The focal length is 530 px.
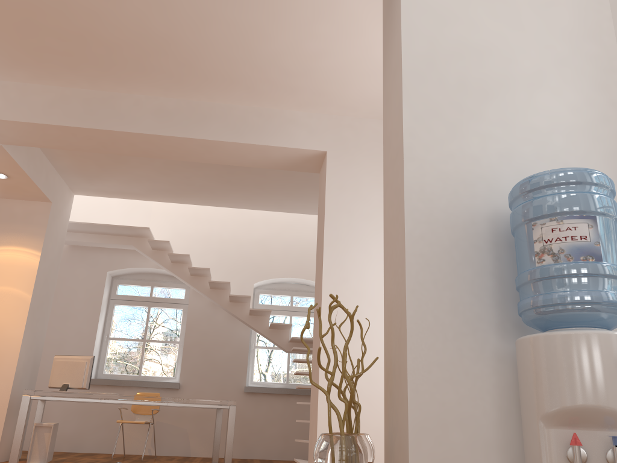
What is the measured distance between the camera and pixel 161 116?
4978 mm

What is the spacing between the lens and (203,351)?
8.15 meters

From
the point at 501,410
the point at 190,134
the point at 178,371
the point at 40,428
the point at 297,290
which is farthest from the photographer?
the point at 297,290

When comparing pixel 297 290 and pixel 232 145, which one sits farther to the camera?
pixel 297 290

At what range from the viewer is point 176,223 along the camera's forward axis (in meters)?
8.76

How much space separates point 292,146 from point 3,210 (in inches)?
155

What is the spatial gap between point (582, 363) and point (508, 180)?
937 mm

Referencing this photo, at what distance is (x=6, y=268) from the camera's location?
6336mm

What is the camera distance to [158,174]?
22.0 feet

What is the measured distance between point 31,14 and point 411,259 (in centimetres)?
360

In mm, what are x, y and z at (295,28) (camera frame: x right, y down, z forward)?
(-99, -1546, 4074)

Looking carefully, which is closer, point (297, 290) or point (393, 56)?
point (393, 56)

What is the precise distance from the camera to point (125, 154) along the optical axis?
531cm

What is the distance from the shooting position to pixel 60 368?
20.2 feet

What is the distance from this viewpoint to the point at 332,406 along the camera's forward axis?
205 centimetres

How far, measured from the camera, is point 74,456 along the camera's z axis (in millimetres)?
6953

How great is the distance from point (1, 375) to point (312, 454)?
3.79 m

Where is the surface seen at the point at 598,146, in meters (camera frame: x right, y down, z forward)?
(1.35, -0.39, 2.49)

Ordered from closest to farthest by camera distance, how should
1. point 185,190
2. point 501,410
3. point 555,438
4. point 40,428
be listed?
1. point 555,438
2. point 501,410
3. point 40,428
4. point 185,190

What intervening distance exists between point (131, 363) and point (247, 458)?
133 inches

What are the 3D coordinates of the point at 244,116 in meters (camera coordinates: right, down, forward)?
(-0.60, -1.09, 5.08)

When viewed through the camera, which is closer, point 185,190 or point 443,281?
point 443,281

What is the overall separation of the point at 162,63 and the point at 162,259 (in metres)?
3.89
